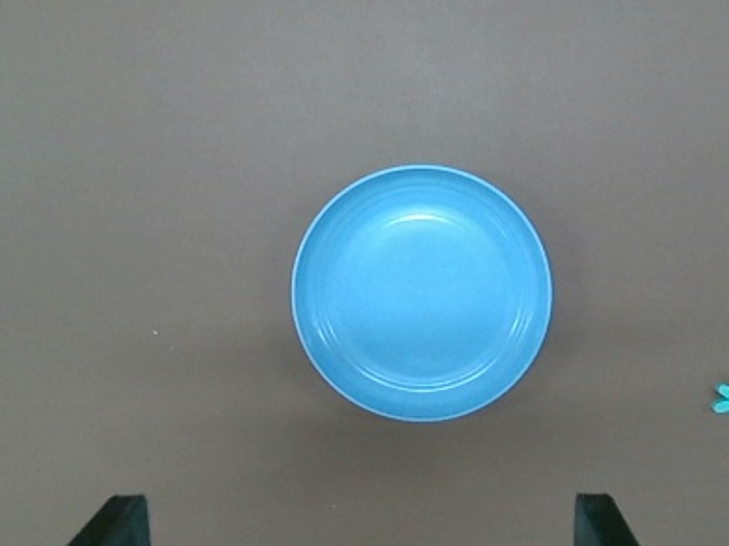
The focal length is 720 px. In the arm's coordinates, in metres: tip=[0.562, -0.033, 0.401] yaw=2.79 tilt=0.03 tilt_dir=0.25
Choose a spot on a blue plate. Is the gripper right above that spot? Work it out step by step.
Blue plate: at (423, 294)
Where the gripper would land: (411, 262)
Offset right in the picture ≈ 0.009 m
Offset up in the picture ≈ -0.024 m
Picture right, in the arm's axes = (cos(yaw), sin(yaw)) = (cos(2.79), sin(2.79)) = (-0.939, 0.344)
Picture up, in the arm's axes = (-sin(yaw), cos(yaw)) = (-0.344, -0.939)
Move = offset right × picture right + offset up × picture up = 0.009 × (-0.939, 0.344) + (-0.024) × (-0.344, -0.939) = (0.000, 0.026) m
Goal = tip + move = (0.562, -0.033) + (0.000, 0.026) = (0.562, -0.007) m
Distance to move = √(0.000² + 0.026²) = 0.026 m
Lined up (within 0.02 m)? 0.026 ≥ 0.02, so no
